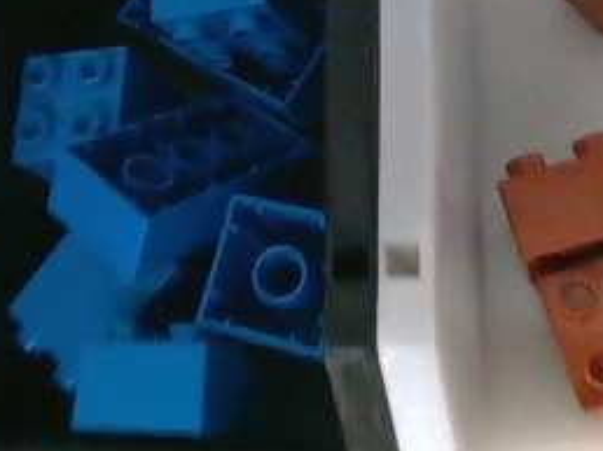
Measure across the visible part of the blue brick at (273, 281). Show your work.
Actual span ≈ 3.2 cm
Opposite edges: (258, 342), (292, 206)
Apparent span = √((292 - 258)² + (342 - 206)²) = 140 px
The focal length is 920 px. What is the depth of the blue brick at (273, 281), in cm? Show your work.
Distance from the camera = focal length × actual span / apparent span = 920 × 3.2 / 140 = 21.0 cm
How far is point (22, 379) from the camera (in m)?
0.246
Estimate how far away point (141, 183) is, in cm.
21.9
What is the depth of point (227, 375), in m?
0.209
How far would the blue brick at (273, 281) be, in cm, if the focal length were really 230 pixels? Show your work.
Distance from the camera = focal length × actual span / apparent span = 230 × 3.2 / 140 = 5.3 cm
